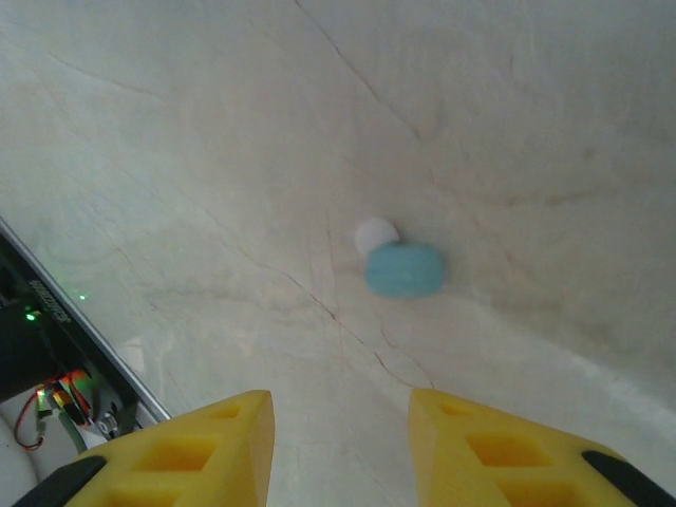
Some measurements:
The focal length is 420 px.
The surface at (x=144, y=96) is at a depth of 17cm.
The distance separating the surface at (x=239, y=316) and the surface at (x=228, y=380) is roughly 4cm.
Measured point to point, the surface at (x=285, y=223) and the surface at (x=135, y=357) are 17cm apart.
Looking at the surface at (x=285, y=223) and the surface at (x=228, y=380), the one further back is the surface at (x=228, y=380).
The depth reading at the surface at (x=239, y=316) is 18cm.
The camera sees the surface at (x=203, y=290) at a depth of 19cm.
